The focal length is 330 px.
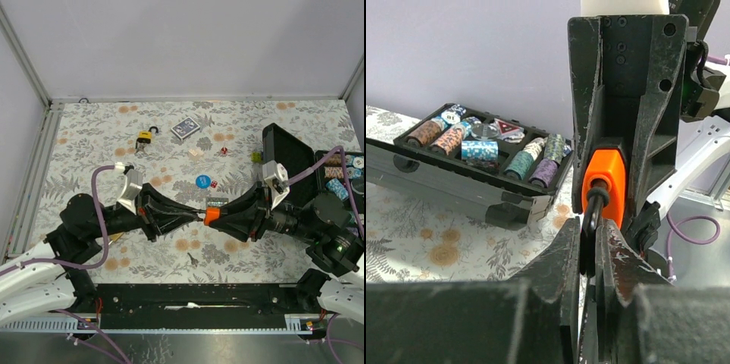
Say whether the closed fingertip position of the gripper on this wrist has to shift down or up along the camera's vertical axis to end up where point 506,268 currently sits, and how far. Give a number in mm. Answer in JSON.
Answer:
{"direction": "down", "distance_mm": 121}

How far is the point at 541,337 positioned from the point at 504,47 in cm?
76.9

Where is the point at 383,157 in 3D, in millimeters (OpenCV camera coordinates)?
(-202, -31, 440)

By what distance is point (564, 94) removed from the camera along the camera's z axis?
769mm

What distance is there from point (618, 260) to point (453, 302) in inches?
2.52

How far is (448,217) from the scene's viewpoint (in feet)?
2.011

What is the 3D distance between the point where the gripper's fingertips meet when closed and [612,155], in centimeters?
4.2

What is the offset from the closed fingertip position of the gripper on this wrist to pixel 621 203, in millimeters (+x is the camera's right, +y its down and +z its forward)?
(17, -9, 14)

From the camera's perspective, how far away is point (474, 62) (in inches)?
30.47

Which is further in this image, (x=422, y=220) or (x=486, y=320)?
(x=422, y=220)

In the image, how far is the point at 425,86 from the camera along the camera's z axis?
836 mm

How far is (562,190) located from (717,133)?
347 mm

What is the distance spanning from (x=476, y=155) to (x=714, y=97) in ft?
1.525

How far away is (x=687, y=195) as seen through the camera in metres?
0.785

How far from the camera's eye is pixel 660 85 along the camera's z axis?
188 mm

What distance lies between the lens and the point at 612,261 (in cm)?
9.0

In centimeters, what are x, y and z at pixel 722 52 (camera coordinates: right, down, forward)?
(35.9, -26.8, 62.5)

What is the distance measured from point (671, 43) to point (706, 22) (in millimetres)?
135

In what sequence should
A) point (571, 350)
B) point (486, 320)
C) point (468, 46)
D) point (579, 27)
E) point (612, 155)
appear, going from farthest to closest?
point (468, 46)
point (579, 27)
point (612, 155)
point (571, 350)
point (486, 320)

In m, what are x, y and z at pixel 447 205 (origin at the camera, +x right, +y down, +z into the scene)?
(-0.125, 0.030, 0.436)

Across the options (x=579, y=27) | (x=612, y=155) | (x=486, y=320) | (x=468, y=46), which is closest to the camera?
(x=486, y=320)

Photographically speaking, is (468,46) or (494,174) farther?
(468,46)

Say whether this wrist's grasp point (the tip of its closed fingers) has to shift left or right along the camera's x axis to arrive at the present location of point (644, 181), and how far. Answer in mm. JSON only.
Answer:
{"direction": "right", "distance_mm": 37}

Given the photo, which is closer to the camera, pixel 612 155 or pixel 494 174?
pixel 612 155

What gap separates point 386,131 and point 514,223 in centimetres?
51.4

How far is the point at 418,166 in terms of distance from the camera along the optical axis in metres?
0.435

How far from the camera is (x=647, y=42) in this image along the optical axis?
200mm
